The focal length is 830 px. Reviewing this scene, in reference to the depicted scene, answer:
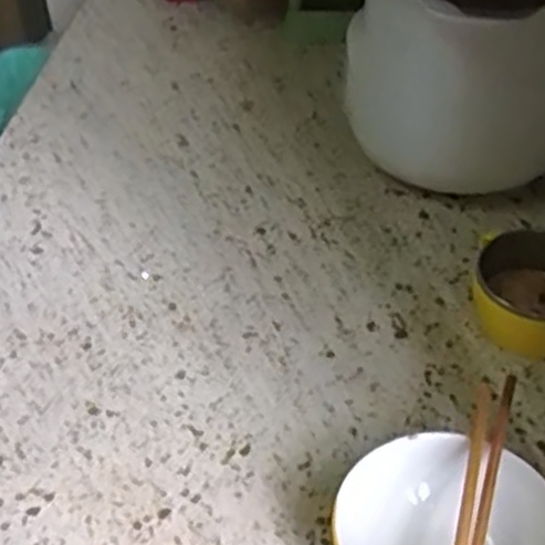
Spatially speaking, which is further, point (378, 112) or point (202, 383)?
point (378, 112)

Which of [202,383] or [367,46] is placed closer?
[202,383]

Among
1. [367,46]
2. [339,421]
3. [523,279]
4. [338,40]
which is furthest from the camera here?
[338,40]

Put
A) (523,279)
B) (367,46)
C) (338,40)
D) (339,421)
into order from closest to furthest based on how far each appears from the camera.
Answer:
(339,421) → (523,279) → (367,46) → (338,40)

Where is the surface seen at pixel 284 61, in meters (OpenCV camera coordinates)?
(0.014, -0.233, 0.943)

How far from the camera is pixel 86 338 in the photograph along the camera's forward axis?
643mm

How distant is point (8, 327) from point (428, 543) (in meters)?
0.36

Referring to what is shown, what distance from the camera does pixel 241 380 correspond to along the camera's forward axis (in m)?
0.61

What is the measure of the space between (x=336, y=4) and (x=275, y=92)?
0.12 meters

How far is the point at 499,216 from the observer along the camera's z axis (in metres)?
0.75

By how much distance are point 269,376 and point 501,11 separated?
0.32 metres

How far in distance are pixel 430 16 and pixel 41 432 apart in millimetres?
415

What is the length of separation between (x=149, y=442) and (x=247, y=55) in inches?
20.82

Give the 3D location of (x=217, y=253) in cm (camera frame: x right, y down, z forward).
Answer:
(-4.7, -1.6, 71.4)

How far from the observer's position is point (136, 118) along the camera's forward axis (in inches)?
34.32

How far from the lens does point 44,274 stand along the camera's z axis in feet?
2.28

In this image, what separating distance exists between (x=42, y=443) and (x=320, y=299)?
24.4 cm

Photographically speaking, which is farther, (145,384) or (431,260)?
(431,260)

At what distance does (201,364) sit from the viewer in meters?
0.62

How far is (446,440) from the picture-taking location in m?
0.50

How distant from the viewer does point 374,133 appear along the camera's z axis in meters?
0.78

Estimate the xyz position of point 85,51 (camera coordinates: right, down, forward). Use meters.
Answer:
(-0.211, -0.248, 0.964)

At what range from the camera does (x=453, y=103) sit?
0.69 meters
